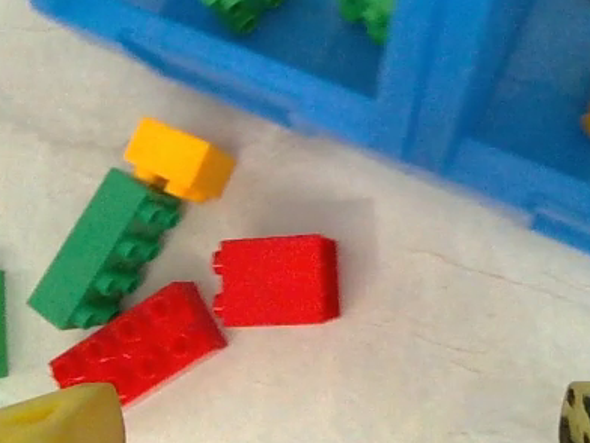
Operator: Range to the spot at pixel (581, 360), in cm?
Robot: Around 21.4 cm
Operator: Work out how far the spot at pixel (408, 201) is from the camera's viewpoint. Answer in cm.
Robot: Around 23.6 cm
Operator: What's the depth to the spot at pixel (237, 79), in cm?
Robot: Around 20.0 cm
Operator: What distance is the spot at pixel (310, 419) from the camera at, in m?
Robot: Around 0.237 m
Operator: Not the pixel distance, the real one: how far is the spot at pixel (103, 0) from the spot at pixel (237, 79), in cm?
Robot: Around 6.1 cm
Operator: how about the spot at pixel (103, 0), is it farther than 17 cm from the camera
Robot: Yes
